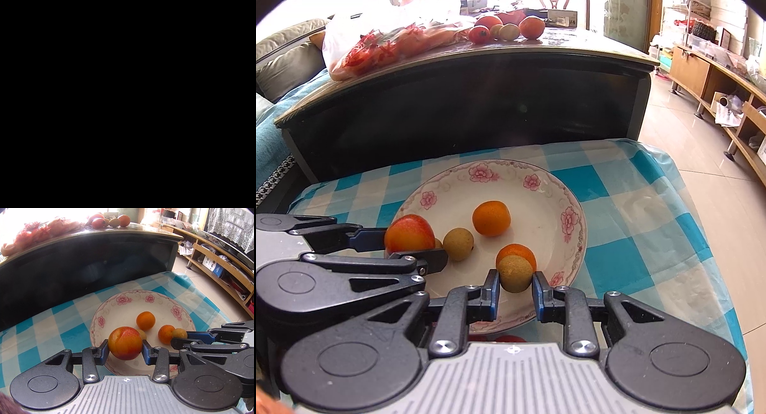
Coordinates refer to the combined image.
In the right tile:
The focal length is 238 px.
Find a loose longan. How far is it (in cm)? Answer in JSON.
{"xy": [457, 244], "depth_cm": 19.3}
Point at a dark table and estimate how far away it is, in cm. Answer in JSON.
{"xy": [478, 95], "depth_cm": 25.0}
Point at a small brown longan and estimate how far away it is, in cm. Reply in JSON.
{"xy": [514, 272], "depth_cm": 13.2}
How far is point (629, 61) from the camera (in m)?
0.198
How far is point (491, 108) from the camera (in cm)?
26.4
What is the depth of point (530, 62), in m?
0.216
